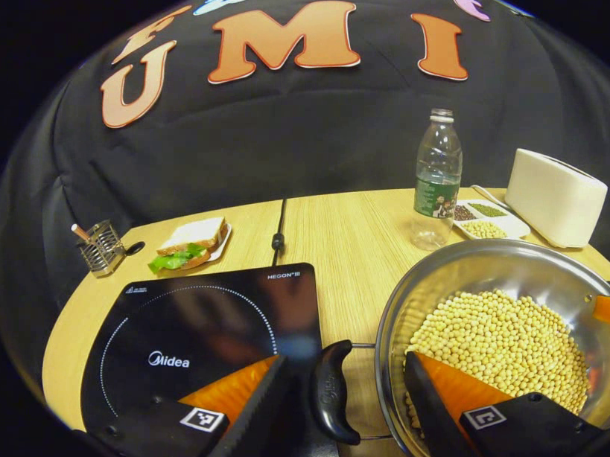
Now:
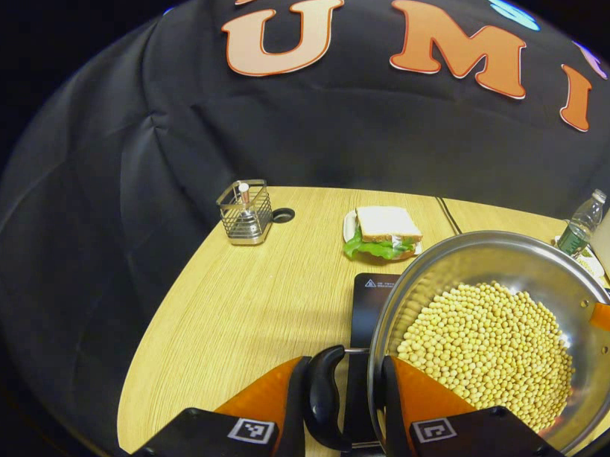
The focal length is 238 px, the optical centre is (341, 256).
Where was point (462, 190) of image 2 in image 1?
[321, 182]
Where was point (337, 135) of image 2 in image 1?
[183, 162]
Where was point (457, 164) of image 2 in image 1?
[303, 158]
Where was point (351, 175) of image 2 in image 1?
[205, 198]
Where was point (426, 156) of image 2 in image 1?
[265, 159]
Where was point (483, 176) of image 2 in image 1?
[340, 163]
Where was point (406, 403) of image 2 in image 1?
on the gripper
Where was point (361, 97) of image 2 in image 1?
[194, 121]
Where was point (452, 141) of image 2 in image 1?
[287, 134]
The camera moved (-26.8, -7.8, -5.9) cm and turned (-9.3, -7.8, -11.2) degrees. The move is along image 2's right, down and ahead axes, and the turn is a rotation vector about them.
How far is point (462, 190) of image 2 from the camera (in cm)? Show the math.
Same point in image 1: (321, 182)
Lens distortion: too large to triangulate
Depth by eye ≈ 58.4 cm
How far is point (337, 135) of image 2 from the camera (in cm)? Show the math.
Same point in image 1: (183, 162)
Lens distortion: too large to triangulate
Depth by eye ≈ 52.5 cm
